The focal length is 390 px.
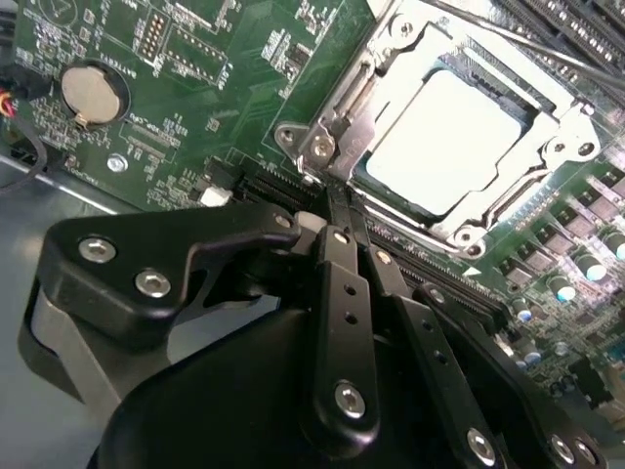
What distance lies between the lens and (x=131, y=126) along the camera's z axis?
0.14m

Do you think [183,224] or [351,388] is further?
[183,224]

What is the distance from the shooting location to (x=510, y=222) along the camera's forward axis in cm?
15.9

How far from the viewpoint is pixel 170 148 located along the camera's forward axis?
0.491 ft

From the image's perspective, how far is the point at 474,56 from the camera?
0.401ft

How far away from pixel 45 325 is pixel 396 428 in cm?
6.8

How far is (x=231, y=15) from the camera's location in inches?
4.84

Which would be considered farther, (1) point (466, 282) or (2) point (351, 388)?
(1) point (466, 282)

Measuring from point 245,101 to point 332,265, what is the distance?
0.07 metres

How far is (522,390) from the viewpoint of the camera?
3.51 inches

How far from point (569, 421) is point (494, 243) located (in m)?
0.09

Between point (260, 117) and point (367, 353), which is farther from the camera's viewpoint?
point (260, 117)

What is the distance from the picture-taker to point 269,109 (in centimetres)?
13.9

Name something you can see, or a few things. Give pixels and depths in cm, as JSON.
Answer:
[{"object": "cover", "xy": [577, 122], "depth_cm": 13.3}, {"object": "cpu", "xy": [451, 136], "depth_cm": 13.2}, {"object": "board", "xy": [194, 107], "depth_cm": 14.0}]

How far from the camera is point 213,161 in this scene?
0.14 m

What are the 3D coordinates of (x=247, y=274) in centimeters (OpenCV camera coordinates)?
(-1.7, 1.1, 10.7)

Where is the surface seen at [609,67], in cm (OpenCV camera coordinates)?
(9.6, -5.3, 12.3)

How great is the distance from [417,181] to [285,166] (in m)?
0.05
